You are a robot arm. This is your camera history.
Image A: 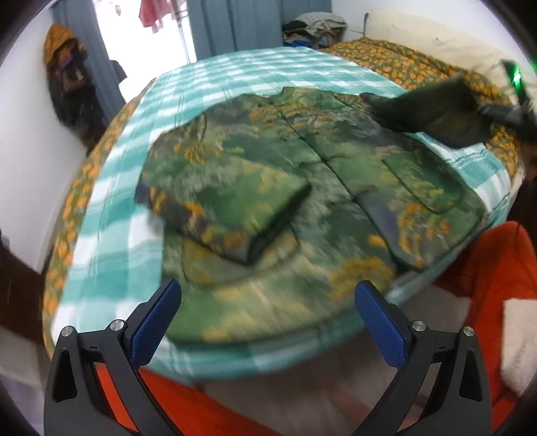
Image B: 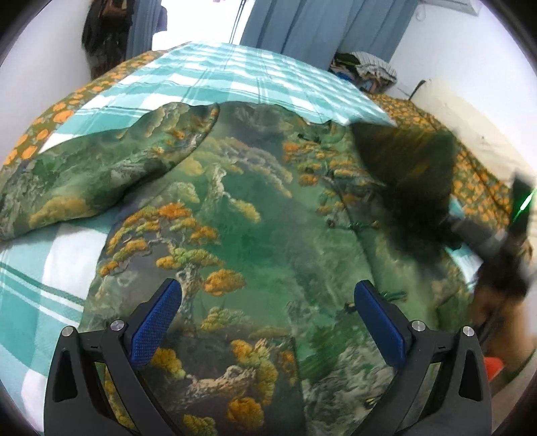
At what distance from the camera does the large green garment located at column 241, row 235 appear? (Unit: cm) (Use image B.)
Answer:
17.1 centimeters.
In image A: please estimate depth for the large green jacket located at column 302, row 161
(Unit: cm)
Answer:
30.5 centimeters.
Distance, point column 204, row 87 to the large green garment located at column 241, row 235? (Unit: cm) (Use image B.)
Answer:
40.1 centimeters.
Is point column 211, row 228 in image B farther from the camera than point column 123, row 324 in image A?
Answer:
Yes.
